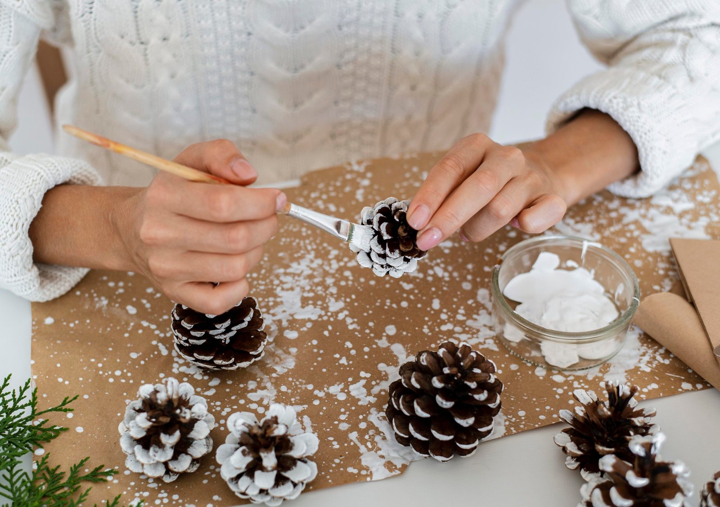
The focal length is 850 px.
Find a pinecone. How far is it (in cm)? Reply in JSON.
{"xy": [445, 402], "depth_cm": 43.1}
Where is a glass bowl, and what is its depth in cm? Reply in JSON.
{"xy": [556, 341], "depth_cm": 49.0}
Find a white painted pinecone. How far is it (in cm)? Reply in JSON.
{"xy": [166, 430], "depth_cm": 42.9}
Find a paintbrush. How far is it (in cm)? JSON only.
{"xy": [194, 175], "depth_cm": 44.8}
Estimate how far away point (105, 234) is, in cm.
52.9
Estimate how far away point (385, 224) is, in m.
0.472
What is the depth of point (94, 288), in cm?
55.1
